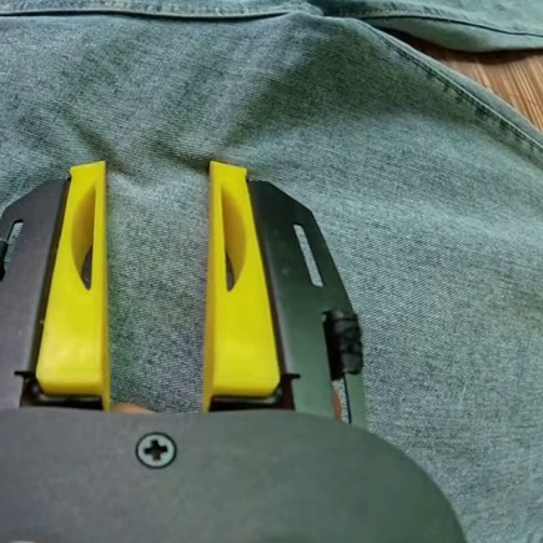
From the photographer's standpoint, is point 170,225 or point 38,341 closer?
point 38,341

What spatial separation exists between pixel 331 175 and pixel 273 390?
0.425 feet

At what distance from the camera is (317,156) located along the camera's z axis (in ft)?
0.59

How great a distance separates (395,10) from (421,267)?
7.06 inches

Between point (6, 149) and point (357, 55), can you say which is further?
point (357, 55)

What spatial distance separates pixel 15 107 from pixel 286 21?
6.73 inches

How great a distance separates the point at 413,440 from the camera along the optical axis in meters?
0.16

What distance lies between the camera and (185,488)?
0.05 meters

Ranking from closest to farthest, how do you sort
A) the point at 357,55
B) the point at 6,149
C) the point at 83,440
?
the point at 83,440 < the point at 6,149 < the point at 357,55

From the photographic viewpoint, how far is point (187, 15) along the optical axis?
0.17 metres

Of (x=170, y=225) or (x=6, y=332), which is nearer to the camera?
(x=6, y=332)

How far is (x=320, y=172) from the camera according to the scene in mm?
177

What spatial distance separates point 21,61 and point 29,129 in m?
0.05

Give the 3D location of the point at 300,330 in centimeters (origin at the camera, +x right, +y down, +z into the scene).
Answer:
(0.7, 1.3, 8.3)

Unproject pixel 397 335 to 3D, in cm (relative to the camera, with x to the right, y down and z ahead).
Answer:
(5.9, 3.1, 16.5)

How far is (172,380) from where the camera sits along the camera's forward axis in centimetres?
14.2

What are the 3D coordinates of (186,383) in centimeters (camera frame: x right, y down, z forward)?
(-3.2, 4.7, 14.3)

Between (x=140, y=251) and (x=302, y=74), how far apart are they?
0.14m

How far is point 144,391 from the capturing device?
0.452 ft

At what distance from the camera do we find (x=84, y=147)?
14.5cm

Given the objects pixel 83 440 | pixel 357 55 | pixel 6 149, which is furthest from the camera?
pixel 357 55

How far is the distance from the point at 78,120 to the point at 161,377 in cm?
13.1

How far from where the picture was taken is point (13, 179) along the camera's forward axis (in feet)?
0.45
